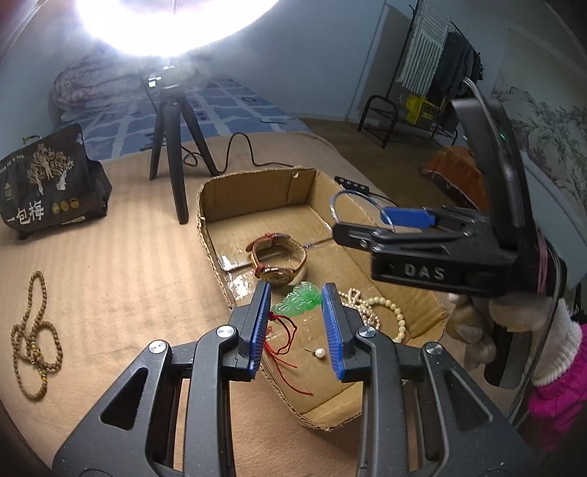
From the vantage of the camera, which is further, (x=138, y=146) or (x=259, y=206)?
(x=138, y=146)

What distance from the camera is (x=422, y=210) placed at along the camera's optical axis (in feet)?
0.615

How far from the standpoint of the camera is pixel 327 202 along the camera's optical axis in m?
0.303

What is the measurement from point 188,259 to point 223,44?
1.493 meters

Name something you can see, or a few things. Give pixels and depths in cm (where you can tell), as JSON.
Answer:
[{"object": "tan-covered bed", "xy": [121, 271], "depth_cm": 19.9}, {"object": "brown-strapped watch", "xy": [278, 257], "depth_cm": 25.5}, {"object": "wooden bead string", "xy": [35, 330]}, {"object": "green pendant", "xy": [299, 301], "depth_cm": 11.7}]

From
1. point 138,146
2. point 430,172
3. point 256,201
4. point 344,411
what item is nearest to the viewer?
point 344,411

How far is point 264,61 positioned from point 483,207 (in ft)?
5.849

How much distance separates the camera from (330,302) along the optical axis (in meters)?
0.103

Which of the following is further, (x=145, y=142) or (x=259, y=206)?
(x=145, y=142)

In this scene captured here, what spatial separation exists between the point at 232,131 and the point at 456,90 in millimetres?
2122

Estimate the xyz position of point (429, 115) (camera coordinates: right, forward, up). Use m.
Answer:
(1.302, 1.683, 1.126)

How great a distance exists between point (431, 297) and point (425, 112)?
2.186m

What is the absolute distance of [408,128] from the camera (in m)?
2.175

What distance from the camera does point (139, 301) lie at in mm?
185

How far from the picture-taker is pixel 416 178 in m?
1.366

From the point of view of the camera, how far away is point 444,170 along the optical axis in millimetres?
1284

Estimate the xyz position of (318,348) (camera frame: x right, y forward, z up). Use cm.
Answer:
(2.3, 18.9, -10.8)

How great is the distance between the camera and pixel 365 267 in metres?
0.265
